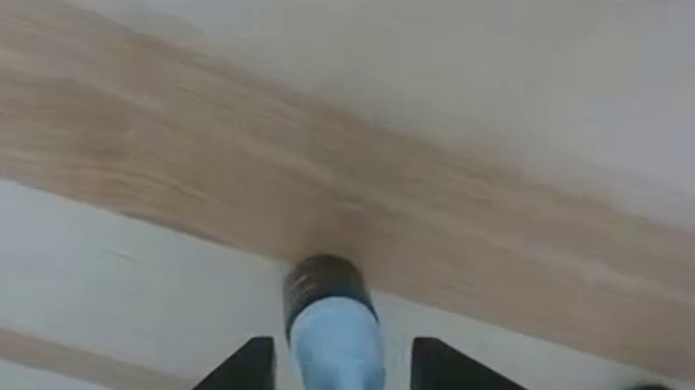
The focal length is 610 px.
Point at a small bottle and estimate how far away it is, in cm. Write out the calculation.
Pixel: (334, 334)
Opposite edges: (293, 350), (378, 330)
Apparent size = sqrt((378 - 293)^2 + (350 - 330)^2) = 87 px
Real size: about 1.7 cm
Depth = focal length * real size / apparent size = 610 * 1.7 / 87 = 11.9 cm
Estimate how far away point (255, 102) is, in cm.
12.8
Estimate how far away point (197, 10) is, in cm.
12.1
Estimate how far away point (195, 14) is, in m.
0.121
